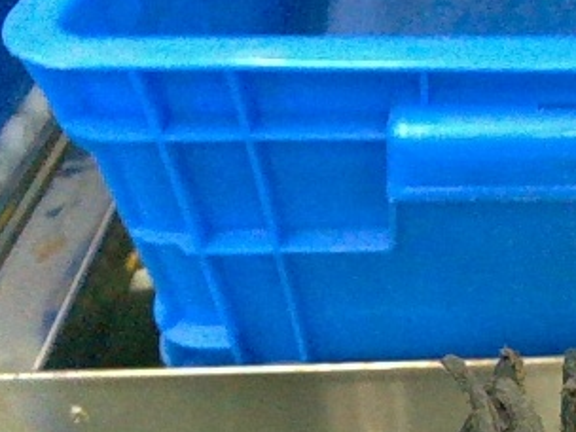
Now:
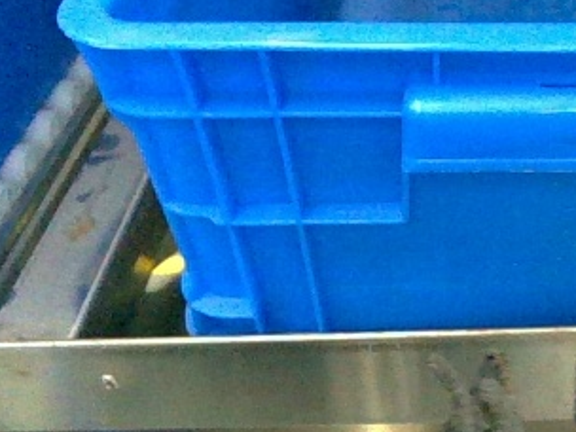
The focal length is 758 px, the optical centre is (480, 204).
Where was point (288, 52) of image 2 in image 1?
[259, 71]
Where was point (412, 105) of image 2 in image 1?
[397, 128]
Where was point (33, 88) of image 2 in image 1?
[5, 91]
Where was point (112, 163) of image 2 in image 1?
[85, 176]
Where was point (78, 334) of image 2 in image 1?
[44, 363]
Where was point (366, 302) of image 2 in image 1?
[352, 331]
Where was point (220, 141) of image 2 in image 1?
[188, 165]
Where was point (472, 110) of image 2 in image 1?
[464, 135]
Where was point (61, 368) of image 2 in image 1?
[27, 401]
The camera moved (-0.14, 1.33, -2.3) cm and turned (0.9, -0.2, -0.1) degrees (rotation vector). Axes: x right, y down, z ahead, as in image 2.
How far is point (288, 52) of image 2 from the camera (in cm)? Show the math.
In image 1: (259, 71)
Lens distortion: small
With the camera's turn undone = (259, 71) rotated by (-0.9, 0.2, 0.1) degrees = (263, 83)
Parallax in y = 83 - 52 = 31 px
Pixels from centre = 83 - 204 = -121 px
Depth = (focal length * move down - pixels from centre * move ahead) / parallax = (758 * 1.33 - (-121) * (-2.3)) / 31 = (1008.14 - 278.3) / 31 = 729.84 / 31 = 23.5 cm
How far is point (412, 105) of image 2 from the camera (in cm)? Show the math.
In image 1: (397, 128)
Lens distortion: small
With the camera's turn undone = (397, 128) rotated by (-0.9, 0.2, 0.1) degrees = (400, 140)
Parallax in y = 140 - 105 = 35 px
Pixels from centre = 140 - 204 = -64 px
Depth = (focal length * move down - pixels from centre * move ahead) / parallax = (758 * 1.33 - (-64) * (-2.3)) / 35 = (1008.14 - 147.2) / 35 = 860.94 / 35 = 24.6 cm
